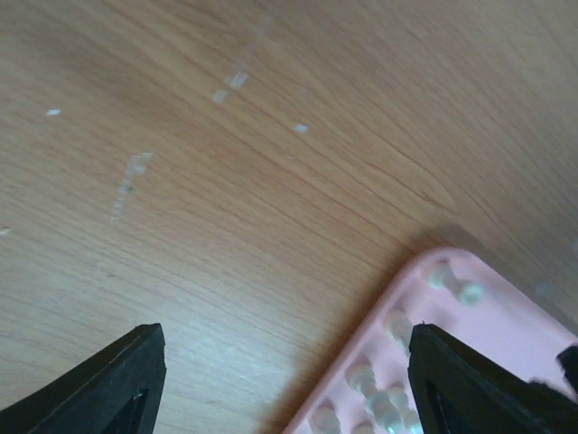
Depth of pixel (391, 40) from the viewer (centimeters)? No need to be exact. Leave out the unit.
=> 17
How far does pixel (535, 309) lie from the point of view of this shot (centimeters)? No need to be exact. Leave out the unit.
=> 23
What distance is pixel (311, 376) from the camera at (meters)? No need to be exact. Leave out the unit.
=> 0.21
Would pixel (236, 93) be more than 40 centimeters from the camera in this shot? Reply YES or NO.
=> NO
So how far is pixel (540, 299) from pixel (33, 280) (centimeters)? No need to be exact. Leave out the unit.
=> 30
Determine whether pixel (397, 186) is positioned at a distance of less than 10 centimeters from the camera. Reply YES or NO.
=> NO
